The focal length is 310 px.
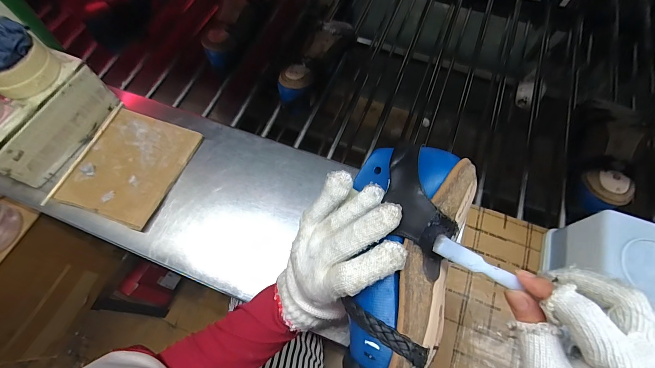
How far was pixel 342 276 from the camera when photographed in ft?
0.71

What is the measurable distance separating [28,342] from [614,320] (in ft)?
3.08

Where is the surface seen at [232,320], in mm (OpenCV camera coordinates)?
(-101, 147, 329)

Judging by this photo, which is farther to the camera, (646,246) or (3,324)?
(3,324)

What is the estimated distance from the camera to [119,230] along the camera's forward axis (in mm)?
437

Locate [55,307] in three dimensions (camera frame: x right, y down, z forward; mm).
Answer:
(-585, 265, 659)

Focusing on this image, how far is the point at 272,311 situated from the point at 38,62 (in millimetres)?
485

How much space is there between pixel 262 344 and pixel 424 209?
21.0 cm

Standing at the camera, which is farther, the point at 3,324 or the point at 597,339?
the point at 3,324

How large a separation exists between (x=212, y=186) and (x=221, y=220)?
0.194ft

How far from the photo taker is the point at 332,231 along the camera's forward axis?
25.0 centimetres

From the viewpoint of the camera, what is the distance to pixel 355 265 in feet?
0.71

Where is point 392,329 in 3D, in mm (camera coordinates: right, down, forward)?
(45, 99, 208)

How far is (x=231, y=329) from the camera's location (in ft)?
1.06

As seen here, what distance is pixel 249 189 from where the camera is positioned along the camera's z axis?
1.514ft

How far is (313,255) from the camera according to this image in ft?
0.80

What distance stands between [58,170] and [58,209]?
0.249 feet

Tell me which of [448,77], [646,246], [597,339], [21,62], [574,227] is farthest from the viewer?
[448,77]

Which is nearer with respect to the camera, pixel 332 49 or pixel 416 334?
pixel 416 334

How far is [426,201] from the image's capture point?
22.3 cm

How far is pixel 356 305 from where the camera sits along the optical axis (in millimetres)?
225

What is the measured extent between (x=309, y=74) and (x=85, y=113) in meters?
0.37

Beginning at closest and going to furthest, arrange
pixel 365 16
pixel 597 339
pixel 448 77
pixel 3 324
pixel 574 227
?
pixel 597 339 < pixel 574 227 < pixel 3 324 < pixel 448 77 < pixel 365 16
